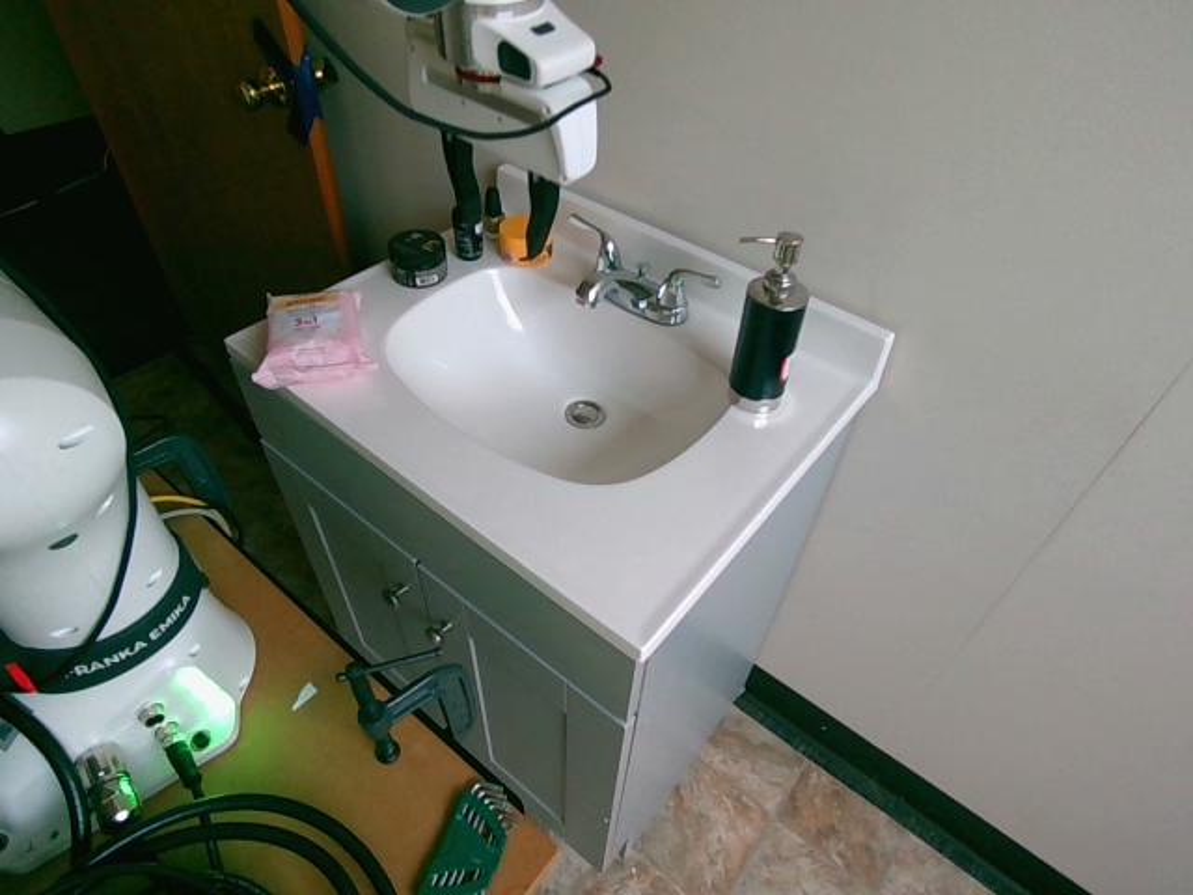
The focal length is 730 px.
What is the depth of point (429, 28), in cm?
61.4
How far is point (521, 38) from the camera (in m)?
0.531
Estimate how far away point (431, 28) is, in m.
0.614
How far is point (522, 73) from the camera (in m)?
0.541
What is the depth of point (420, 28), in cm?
61.3
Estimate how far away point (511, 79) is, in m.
0.557
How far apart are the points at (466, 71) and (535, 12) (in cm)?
7.1
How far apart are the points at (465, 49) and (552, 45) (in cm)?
7.0
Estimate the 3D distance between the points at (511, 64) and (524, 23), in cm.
3.1
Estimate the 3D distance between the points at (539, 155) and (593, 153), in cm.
4.4
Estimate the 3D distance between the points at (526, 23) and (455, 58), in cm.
6.2
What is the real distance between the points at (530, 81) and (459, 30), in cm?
6.6
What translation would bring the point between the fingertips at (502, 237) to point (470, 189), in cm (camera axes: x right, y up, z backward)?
-2.9, 4.4, 1.0
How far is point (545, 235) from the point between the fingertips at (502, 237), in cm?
5.5
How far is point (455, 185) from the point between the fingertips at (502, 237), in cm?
6.4
